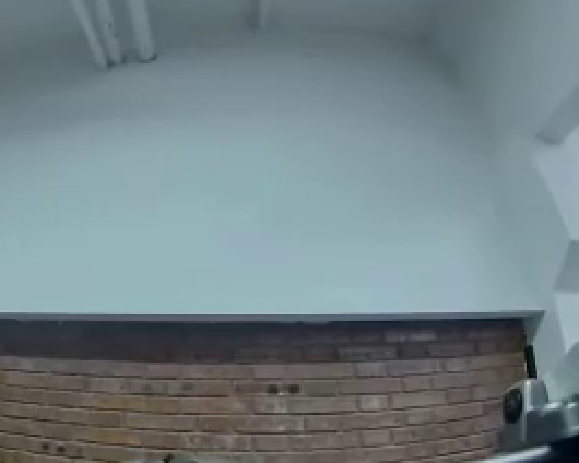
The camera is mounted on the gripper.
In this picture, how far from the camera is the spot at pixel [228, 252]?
Roughly 1.09 metres.

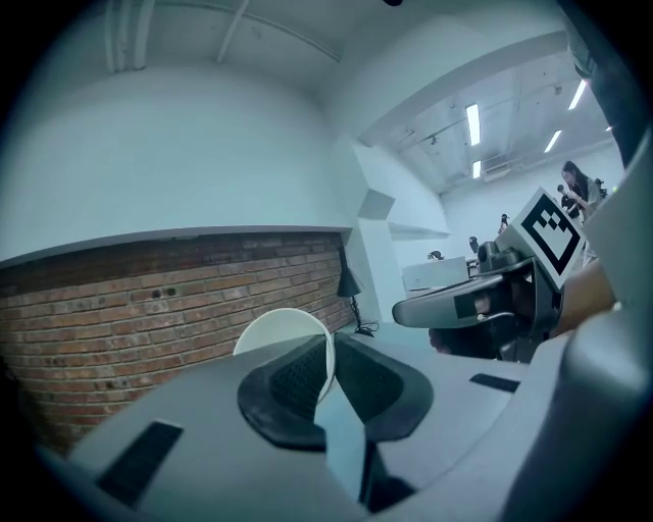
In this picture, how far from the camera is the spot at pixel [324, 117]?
Roughly 1.23 metres.

